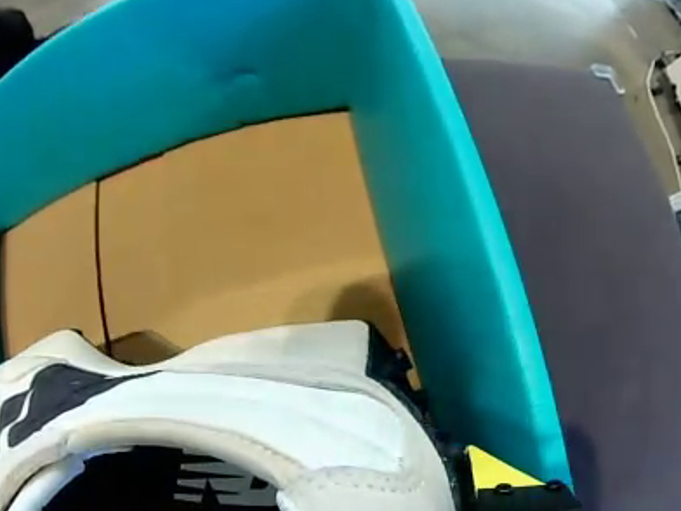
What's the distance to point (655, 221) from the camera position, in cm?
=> ~26.3 centimetres
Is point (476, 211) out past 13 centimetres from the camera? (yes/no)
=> No
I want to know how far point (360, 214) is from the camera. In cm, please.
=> ~24.6 centimetres
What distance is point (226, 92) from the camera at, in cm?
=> ~22.3 centimetres
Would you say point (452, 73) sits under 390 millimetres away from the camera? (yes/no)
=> Yes
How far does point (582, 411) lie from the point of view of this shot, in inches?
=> ~8.5 inches
